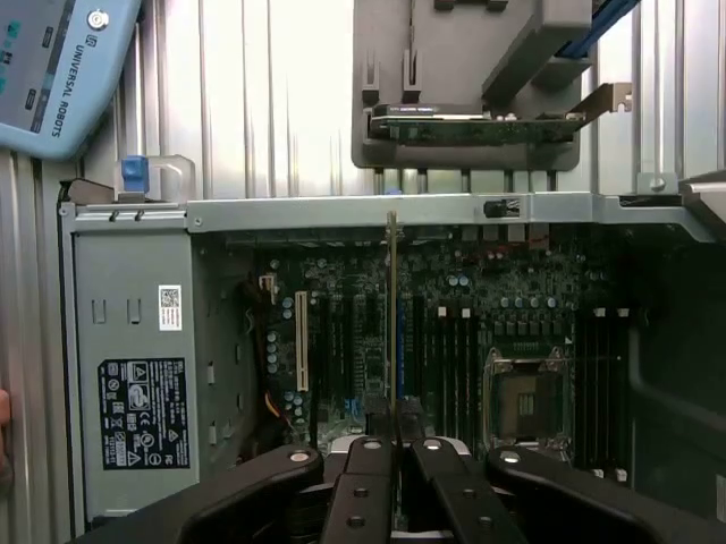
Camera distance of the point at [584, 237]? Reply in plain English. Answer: The point at [584, 237] lies at roughly 39.5 cm from the camera.
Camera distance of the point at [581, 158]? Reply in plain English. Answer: The point at [581, 158] lies at roughly 41.1 cm from the camera.
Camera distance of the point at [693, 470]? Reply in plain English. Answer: The point at [693, 470] lies at roughly 32.2 cm from the camera.
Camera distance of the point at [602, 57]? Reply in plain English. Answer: The point at [602, 57] lies at roughly 40.9 cm from the camera.
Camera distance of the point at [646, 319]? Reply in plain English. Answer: The point at [646, 319] lies at roughly 37.2 cm from the camera.
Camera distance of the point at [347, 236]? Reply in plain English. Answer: The point at [347, 236] lies at roughly 29.0 cm from the camera.
